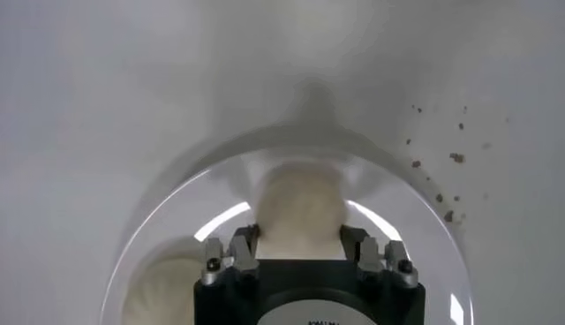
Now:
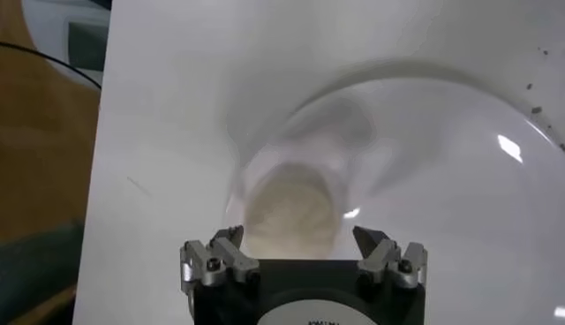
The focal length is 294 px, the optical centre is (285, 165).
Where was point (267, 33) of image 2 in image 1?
[145, 92]
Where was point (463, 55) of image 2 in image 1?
[349, 112]
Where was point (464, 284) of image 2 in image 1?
out of view
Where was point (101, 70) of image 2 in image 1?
out of view
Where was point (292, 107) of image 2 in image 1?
[179, 171]
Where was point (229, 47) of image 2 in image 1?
[103, 108]
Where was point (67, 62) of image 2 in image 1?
out of view
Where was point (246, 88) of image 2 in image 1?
[126, 153]
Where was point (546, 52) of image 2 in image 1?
[419, 110]
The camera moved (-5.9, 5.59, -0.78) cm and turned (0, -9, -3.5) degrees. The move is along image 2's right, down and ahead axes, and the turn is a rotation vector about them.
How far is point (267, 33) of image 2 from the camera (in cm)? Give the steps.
Match in image 1: (145, 92)
Lens distortion: small
Corrected for the turn = (145, 92) rotated by (0, 9, 3.5) degrees = (202, 90)
Parallax in x = 202 − 267 = -65 px
Pixels from centre = 202 − 285 = -83 px
Depth = (focal length × move right − pixels from centre × move ahead) / parallax = (294 × (-5.9) − (-83) × (-0.78)) / (-65) = (-1734.6 − 64.74) / (-65) = -1799.34 / (-65) = 27.7 cm
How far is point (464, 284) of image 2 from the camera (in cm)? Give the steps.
Match in image 1: out of view, so can't triangulate
Depth by eye ≈ 26.7 cm
